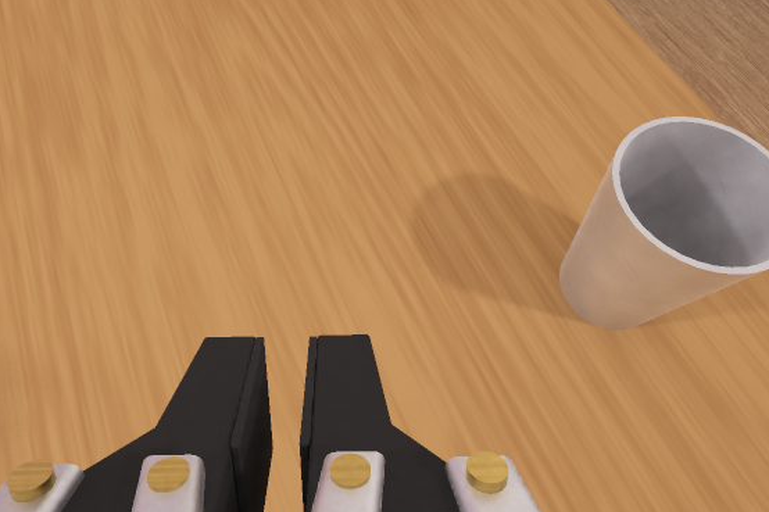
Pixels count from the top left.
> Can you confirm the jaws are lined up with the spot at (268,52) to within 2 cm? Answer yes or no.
No.
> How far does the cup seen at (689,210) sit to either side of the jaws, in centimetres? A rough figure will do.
Just about 19 cm right.
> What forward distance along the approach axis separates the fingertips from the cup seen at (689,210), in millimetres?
201 mm from the fingertips.
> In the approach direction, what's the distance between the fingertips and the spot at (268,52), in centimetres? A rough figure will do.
It's 37 cm.
